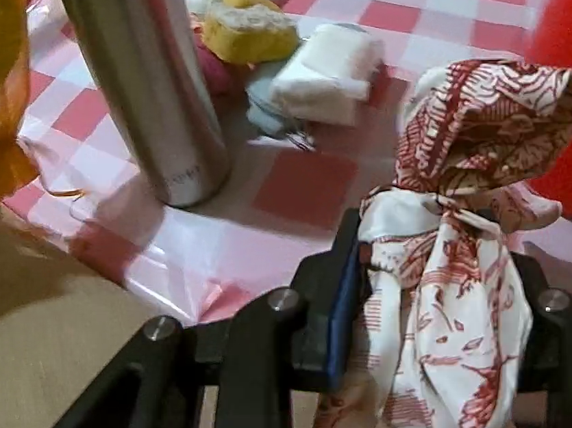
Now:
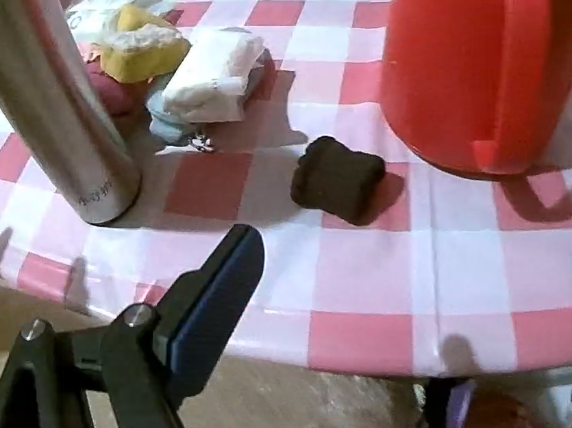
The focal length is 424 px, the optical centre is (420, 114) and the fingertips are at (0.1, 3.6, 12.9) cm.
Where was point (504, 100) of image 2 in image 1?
out of view
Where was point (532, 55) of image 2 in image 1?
out of view
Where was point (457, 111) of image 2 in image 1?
out of view
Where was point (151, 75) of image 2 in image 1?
[257, 59]
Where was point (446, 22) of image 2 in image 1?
out of view
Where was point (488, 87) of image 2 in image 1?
out of view
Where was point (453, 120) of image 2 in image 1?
out of view
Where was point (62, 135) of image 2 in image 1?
[152, 104]
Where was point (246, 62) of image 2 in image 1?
[365, 65]
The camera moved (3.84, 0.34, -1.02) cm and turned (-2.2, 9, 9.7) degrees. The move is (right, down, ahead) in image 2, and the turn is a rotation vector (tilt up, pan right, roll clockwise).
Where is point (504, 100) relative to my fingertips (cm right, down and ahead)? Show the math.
In image 1: out of view, so can't triangulate
Estimated depth ≈ 19.6 cm
Right of the camera = (x − centre x) × depth / focal length = (504 − 420) × 19.6 / 424 = 3.9 cm
Down from the camera = (y − centre y) × depth / focal length = (100 − 114) × 19.6 / 424 = -0.6 cm
From the fingertips = (right, down, depth) − fingertips = (3.9, -0.6, 19.6) − (0.1, 3.6, 12.9) = (3.8, -4.2, 6.7) cm
Between the fingers? no
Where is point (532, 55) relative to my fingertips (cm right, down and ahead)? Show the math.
In image 1: out of view, so can't triangulate
Estimated depth ≈ 18.8 cm
Right of the camera ≈ 5.2 cm
Down from the camera ≈ -2.7 cm
From the fingertips = (right, down, depth) − fingertips = (5.2, -2.7, 18.8) − (0.1, 3.6, 12.9) = (5.1, -6.3, 5.9) cm
Between the fingers? no
